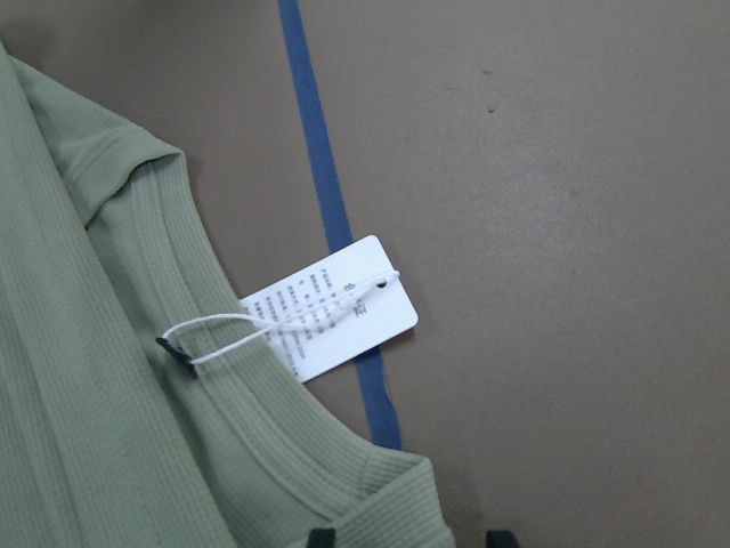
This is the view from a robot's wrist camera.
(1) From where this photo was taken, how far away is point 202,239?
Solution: 21.3 centimetres
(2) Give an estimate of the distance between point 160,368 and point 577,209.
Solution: 16.5 centimetres
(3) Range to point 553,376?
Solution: 17.2 centimetres
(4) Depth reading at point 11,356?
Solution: 19.9 centimetres
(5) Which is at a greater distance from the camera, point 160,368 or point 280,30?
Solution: point 280,30
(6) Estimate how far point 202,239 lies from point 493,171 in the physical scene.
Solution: 11.9 centimetres
